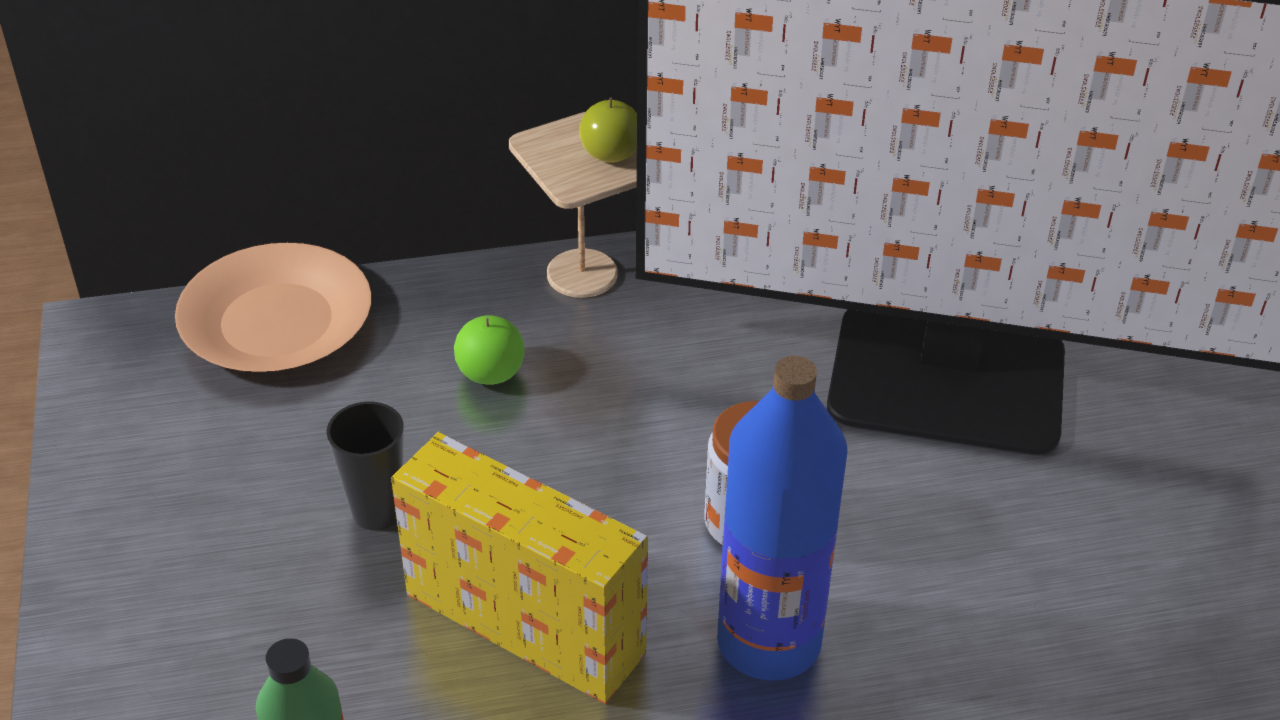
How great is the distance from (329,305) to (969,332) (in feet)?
2.087

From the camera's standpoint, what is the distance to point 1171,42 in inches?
53.48

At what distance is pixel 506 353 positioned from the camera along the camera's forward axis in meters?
1.610

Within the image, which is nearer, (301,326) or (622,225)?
(301,326)

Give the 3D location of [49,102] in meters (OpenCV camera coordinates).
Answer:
(-0.633, -0.276, 1.829)

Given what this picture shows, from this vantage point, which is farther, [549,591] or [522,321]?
[522,321]

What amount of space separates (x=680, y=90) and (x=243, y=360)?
509mm

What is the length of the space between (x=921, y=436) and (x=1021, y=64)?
37.5cm

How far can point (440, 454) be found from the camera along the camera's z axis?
1.375 m

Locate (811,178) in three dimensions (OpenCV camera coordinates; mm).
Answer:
(153, -162, 1523)

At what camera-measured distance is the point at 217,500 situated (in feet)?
5.043

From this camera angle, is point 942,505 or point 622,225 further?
point 622,225

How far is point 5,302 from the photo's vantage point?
2939mm

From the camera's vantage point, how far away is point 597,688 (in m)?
1.372

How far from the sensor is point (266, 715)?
3.974 feet

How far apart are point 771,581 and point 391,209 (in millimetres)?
880

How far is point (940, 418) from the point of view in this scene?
1.606 m
